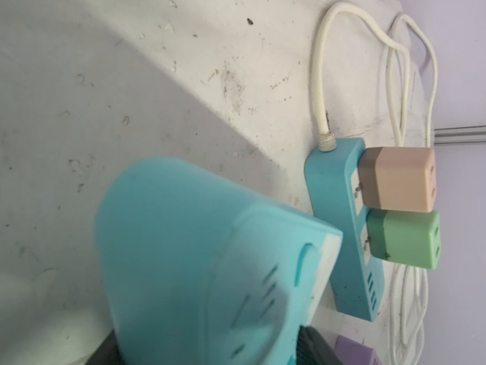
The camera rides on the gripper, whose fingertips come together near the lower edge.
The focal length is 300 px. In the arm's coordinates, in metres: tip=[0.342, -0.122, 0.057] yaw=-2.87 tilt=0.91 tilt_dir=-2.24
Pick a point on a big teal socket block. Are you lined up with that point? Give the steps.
Big teal socket block: pixel (332, 175)
Spot straight below the gripper: (139, 307)
Gap right in the picture ~ 0.145 m
Gap up in the picture ~ 0.053 m
Picture right, in the arm's axes = (cos(yaw), sin(yaw)) = (cos(-2.87), sin(-2.87)) = (-0.963, -0.268)
Picture up, in the arm's axes = (-sin(yaw), cos(yaw)) = (0.268, -0.963)
Move = gap right * picture right + gap up * picture up = 0.145 * (-0.963, -0.268) + 0.053 * (0.268, -0.963) = (-0.125, -0.090) m
Target = tip + move = (0.342, -0.122) + (-0.125, -0.090) = (0.217, -0.212) m
Distance to move = sqrt((-0.125)**2 + (-0.090)**2) = 0.154 m
Lined up (within 0.02 m)? 0.154 >= 0.02, so no
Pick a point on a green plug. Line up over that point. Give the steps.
Green plug: pixel (405, 239)
Spot straight below the gripper: (139, 307)
Gap right in the picture ~ 0.197 m
Gap up in the picture ~ 0.007 m
Picture right, in the arm's axes = (cos(yaw), sin(yaw)) = (cos(-2.87), sin(-2.87)) = (-0.963, -0.268)
Picture up, in the arm's axes = (-sin(yaw), cos(yaw)) = (0.268, -0.963)
Move = gap right * picture right + gap up * picture up = 0.197 * (-0.963, -0.268) + 0.007 * (0.268, -0.963) = (-0.188, -0.060) m
Target = tip + move = (0.342, -0.122) + (-0.188, -0.060) = (0.154, -0.182) m
Distance to move = sqrt((-0.188)**2 + (-0.060)**2) = 0.197 m
Lined up already (within 0.02 m)? 0.197 >= 0.02, so no
